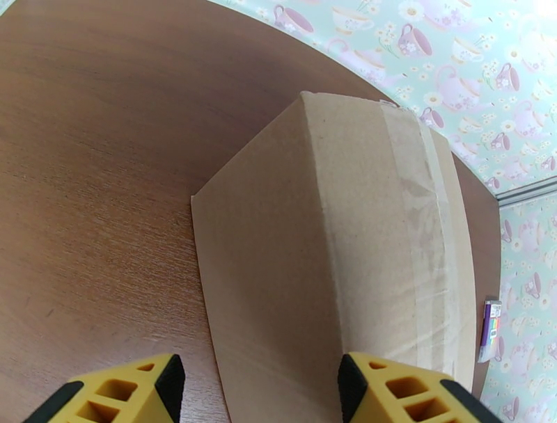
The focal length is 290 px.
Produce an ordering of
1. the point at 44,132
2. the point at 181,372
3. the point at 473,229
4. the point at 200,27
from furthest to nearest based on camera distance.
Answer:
the point at 473,229
the point at 200,27
the point at 44,132
the point at 181,372

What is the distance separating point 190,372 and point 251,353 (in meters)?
0.082

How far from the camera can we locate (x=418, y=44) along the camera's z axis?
333mm

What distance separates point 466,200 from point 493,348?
0.358 meters

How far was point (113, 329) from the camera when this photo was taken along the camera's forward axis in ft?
0.663

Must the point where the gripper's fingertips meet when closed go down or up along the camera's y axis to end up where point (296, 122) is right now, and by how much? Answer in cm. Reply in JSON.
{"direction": "up", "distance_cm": 9.3}

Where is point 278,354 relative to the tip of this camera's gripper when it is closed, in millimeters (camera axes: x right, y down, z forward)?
(6, 28, 64)

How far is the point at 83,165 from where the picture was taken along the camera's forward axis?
21.4 centimetres

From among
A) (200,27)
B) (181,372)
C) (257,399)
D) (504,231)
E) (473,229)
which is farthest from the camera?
(504,231)

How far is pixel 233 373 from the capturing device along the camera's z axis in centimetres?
20.6

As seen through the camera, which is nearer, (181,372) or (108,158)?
(181,372)

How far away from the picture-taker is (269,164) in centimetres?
15.1

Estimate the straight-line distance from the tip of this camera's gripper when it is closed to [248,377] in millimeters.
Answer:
115

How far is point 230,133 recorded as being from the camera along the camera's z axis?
28.0 cm

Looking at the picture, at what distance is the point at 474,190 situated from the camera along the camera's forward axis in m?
0.509

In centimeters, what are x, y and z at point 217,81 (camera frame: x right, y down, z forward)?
(-5.0, -14.7, 28.5)

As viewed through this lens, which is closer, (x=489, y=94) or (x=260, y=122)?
(x=260, y=122)

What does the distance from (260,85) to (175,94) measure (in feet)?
0.320

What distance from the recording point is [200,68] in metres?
0.279

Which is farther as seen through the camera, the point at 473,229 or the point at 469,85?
the point at 473,229

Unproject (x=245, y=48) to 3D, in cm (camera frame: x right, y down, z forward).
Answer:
(-2.3, -20.6, 30.9)

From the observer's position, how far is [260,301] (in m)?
0.166

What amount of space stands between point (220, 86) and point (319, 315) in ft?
0.829

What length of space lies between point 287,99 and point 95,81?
213 mm

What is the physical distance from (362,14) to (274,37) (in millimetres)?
135

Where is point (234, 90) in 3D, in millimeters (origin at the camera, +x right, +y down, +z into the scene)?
(-31, -138, 291)

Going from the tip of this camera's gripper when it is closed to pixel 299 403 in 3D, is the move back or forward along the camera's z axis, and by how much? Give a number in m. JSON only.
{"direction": "forward", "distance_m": 0.050}
